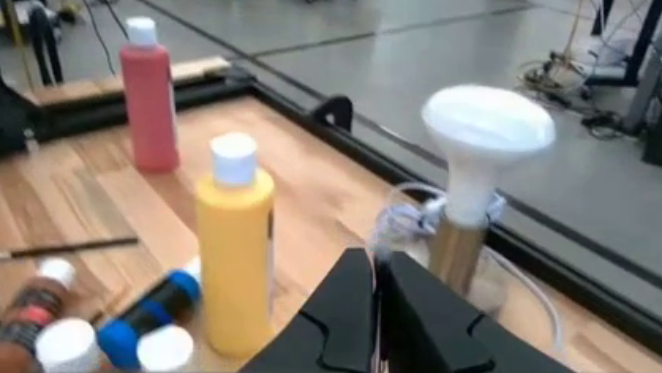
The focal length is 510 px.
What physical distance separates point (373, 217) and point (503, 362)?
47.6 cm

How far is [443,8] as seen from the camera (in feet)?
15.947

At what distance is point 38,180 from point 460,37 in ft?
13.217

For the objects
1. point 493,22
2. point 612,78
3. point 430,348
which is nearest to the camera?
point 430,348

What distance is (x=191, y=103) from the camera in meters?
0.728

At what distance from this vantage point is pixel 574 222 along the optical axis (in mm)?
2045

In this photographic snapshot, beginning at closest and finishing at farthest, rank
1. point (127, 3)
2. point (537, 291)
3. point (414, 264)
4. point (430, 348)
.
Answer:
point (430, 348) < point (414, 264) < point (537, 291) < point (127, 3)

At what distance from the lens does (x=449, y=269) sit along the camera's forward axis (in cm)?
42.4

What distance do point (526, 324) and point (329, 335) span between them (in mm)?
401

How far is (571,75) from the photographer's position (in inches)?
134.25

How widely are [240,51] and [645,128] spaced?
8.160 ft

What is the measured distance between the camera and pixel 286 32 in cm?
389.0

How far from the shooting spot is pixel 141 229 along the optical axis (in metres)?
0.490

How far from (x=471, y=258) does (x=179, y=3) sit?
4.483 m

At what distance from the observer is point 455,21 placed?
4.508m

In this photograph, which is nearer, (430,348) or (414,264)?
(430,348)

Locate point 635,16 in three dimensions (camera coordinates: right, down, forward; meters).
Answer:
(1.996, -1.112, 3.349)

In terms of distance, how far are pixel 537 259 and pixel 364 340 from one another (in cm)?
45.3

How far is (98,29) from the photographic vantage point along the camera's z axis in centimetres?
358.1

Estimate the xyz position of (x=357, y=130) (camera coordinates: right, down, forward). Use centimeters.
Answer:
(13.4, -28.3, 259.7)

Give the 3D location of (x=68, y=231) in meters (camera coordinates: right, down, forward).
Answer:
(-0.247, 0.042, 0.479)

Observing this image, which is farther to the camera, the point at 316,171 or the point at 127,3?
the point at 127,3

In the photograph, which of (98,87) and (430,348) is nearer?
(430,348)
